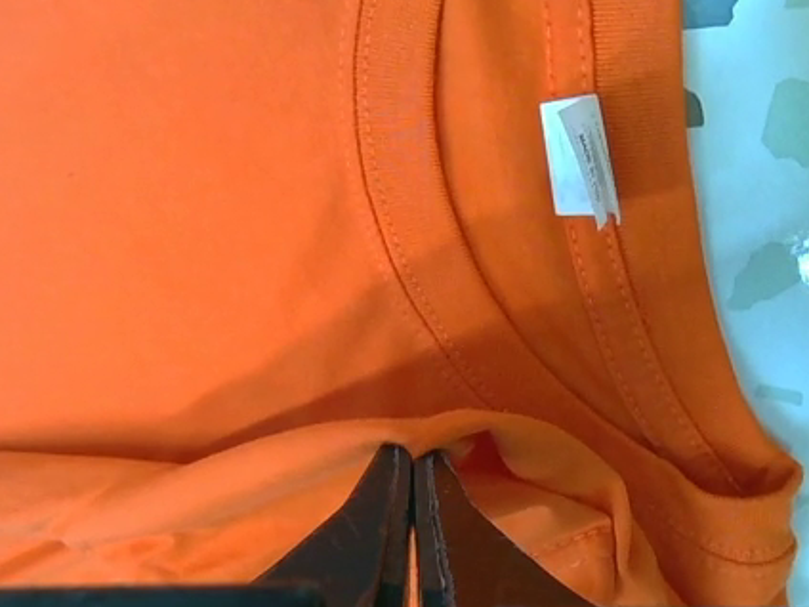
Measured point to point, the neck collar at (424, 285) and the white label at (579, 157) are 54 mm apart.
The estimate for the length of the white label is 27 mm.
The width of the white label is 13 mm.
